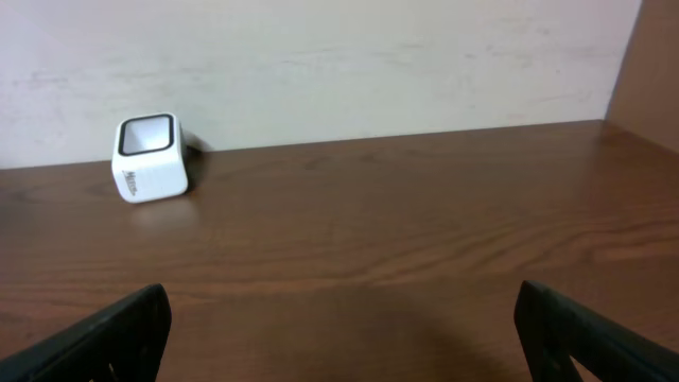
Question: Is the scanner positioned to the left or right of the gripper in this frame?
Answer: left

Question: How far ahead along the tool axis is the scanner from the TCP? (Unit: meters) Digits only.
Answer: 0.346

